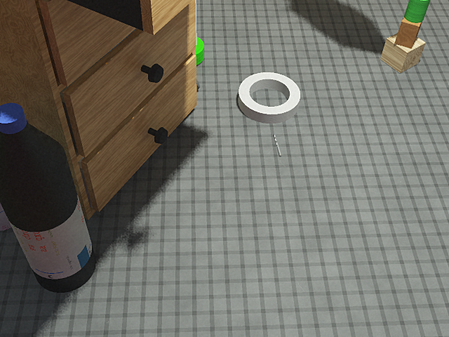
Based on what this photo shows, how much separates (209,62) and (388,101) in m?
0.36

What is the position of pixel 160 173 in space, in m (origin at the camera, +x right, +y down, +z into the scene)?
(-0.108, 0.009, 0.928)

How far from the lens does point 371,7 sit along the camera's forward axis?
49.52 inches

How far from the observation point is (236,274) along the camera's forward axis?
81.1cm

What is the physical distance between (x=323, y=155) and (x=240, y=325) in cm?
34.7

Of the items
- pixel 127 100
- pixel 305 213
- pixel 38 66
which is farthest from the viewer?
pixel 305 213

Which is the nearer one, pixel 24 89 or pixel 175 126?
pixel 24 89

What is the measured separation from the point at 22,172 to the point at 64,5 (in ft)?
0.61

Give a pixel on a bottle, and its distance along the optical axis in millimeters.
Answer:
(43, 203), 630 millimeters

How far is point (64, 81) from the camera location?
657 millimetres

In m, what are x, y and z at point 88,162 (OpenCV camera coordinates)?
(-0.191, -0.008, 0.774)

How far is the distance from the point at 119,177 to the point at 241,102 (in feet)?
0.92

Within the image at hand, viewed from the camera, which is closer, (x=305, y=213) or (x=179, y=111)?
(x=305, y=213)

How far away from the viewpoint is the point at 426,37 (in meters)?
1.19

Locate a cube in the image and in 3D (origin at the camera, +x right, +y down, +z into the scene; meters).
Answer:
(401,54), at (0.347, -0.223, 1.085)

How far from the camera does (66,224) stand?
2.237 feet

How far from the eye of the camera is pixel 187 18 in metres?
0.85

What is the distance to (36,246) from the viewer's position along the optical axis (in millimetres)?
690

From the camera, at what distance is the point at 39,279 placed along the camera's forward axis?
768mm
